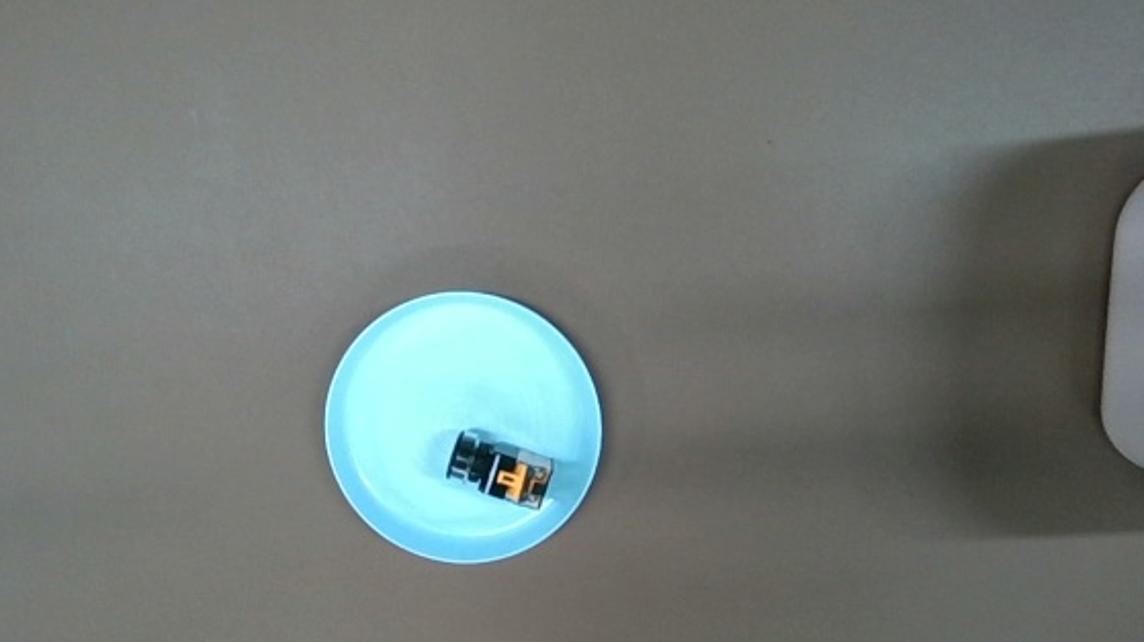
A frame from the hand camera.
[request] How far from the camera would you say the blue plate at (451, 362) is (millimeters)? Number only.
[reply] 534
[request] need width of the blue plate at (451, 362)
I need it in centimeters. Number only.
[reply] 18.5
